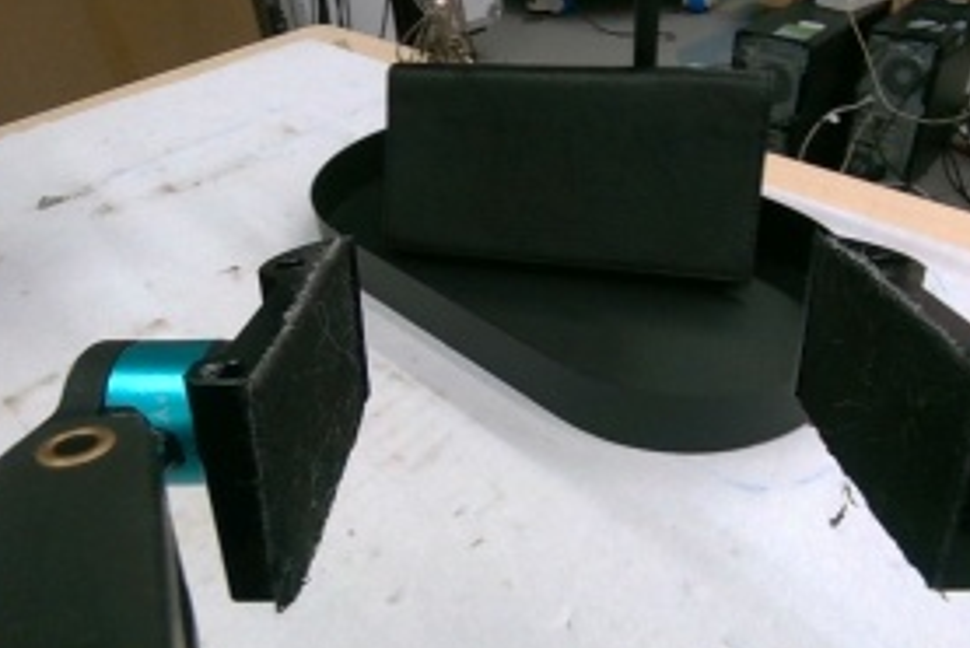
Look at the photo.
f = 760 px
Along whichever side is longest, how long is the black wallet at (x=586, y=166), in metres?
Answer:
0.184 metres.
